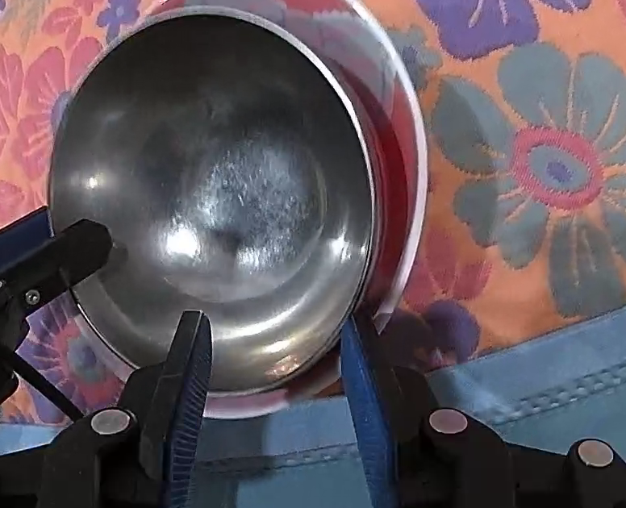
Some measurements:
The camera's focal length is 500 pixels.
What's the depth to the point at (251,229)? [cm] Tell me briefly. I'd estimate 15.8 cm.
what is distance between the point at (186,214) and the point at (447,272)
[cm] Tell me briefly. About 9.9 cm.
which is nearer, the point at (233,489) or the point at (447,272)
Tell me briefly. The point at (447,272) is nearer the lens.
